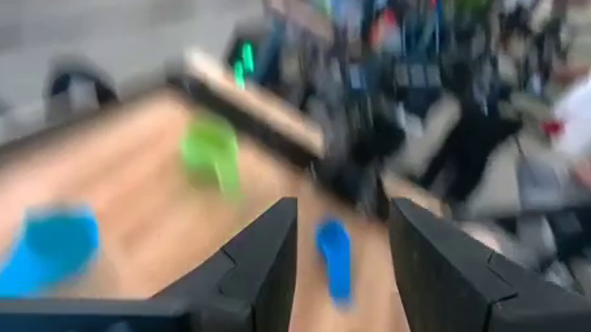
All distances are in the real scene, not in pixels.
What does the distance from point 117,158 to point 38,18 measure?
2.326 m

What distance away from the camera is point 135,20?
292.0 cm

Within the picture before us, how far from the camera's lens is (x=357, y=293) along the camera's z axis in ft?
1.924

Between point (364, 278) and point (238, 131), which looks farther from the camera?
point (238, 131)

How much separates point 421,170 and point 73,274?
509 mm

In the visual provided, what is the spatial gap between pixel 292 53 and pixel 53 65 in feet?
3.977

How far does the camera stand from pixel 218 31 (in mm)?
3449

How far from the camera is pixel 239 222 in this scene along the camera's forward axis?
0.589 meters

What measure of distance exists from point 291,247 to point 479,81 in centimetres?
48.4

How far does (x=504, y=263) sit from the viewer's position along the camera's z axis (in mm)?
71

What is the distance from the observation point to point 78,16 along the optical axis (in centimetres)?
260.9

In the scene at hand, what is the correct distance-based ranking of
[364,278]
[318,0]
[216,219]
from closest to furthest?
[216,219] → [364,278] → [318,0]

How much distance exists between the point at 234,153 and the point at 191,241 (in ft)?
0.502

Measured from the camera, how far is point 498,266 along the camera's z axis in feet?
0.229

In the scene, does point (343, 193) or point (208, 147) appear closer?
point (208, 147)

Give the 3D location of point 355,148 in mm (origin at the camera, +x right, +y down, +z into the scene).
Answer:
(99, -29, 691)

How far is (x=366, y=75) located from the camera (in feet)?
1.747

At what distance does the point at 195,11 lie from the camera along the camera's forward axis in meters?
3.561

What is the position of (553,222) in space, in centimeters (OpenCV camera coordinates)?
(41.8, 9.1, 66.6)

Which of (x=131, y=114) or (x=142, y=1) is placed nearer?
(x=131, y=114)

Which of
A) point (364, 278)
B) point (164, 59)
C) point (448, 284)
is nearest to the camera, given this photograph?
point (448, 284)

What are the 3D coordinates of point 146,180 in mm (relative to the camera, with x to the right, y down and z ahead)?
(-198, 19, 568)

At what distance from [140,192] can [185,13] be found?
10.528 ft
